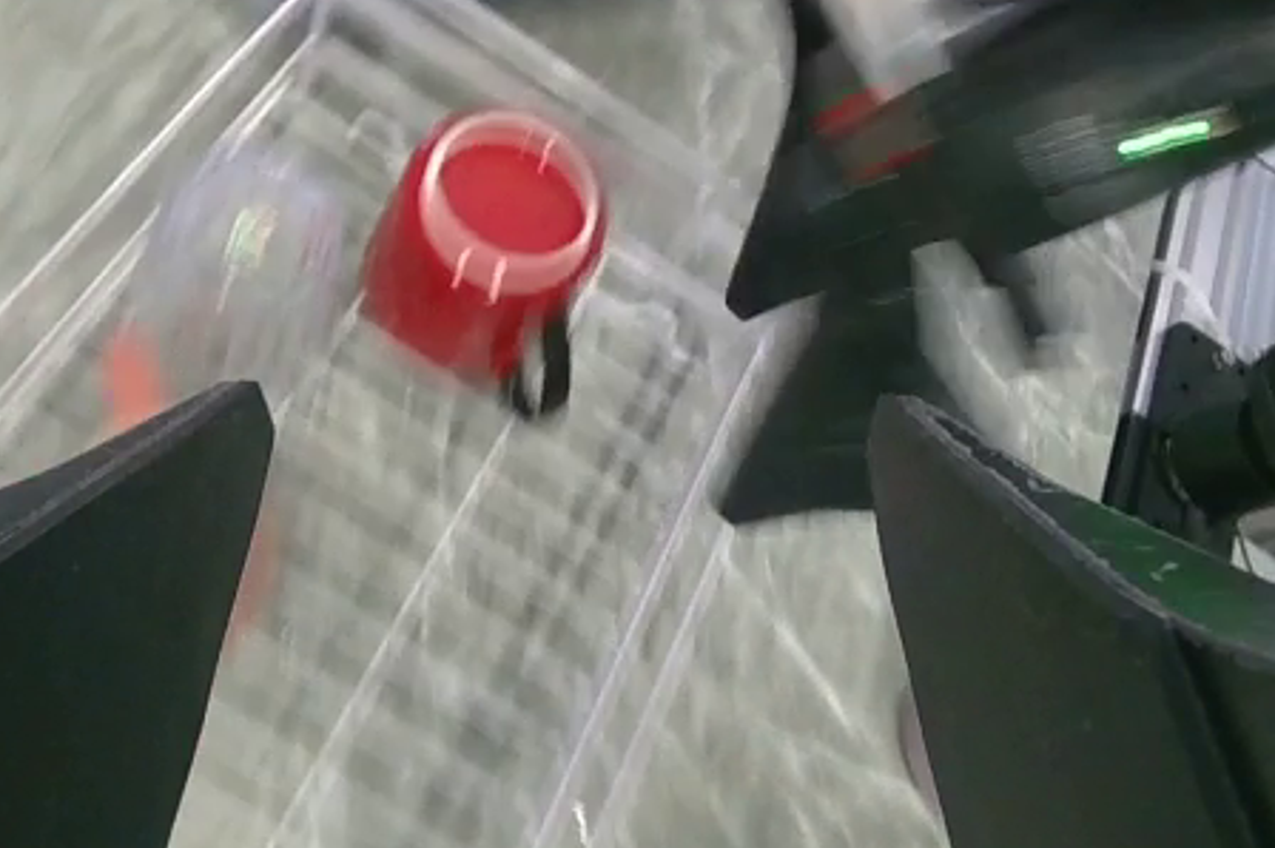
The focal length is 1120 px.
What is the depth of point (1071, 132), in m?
0.244
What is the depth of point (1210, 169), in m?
0.244
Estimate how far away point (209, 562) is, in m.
0.128
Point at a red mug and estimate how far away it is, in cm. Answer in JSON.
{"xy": [490, 231], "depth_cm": 43.1}
